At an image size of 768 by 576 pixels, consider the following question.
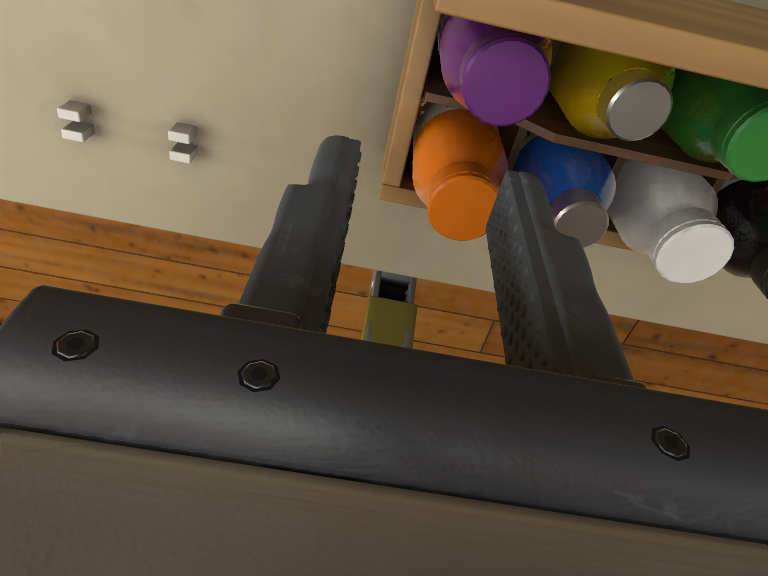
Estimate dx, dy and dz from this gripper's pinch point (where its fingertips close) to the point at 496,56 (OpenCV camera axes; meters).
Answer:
(0.025, -0.047, 0.022)

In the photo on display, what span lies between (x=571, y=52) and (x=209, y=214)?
23.4cm

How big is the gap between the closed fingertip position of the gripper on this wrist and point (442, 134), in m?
0.080

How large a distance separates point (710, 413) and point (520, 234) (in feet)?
0.200

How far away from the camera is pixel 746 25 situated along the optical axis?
0.571 feet

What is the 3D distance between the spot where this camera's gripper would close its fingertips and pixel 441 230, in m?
0.066

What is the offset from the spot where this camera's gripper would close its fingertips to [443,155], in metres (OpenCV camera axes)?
(0.013, -0.026, 0.068)

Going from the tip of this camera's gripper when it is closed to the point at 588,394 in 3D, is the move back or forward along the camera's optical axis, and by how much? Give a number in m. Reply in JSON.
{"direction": "back", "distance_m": 0.082}

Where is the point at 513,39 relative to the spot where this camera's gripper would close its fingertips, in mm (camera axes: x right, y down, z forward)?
(30, -51, 19)

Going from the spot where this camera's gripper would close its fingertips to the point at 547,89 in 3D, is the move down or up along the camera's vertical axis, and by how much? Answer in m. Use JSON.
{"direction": "up", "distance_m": 0.038}

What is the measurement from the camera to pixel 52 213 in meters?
1.363

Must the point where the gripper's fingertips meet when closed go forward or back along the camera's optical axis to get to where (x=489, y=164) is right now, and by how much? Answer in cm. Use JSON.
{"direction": "forward", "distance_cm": 6.8}

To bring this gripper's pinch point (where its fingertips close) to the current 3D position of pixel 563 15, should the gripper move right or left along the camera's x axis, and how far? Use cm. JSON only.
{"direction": "right", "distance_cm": 3.3}

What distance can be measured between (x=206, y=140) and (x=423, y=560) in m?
0.303

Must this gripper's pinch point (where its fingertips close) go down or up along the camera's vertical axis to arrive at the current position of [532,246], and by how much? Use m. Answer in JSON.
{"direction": "down", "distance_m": 0.020}

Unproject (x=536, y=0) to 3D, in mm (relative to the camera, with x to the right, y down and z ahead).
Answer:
(38, -72, 131)

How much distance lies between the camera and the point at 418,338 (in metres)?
1.569

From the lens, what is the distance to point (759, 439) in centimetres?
6.7

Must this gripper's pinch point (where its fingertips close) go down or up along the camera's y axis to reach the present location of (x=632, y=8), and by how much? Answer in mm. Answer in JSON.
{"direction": "up", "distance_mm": 50}

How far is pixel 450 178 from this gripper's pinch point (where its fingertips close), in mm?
55
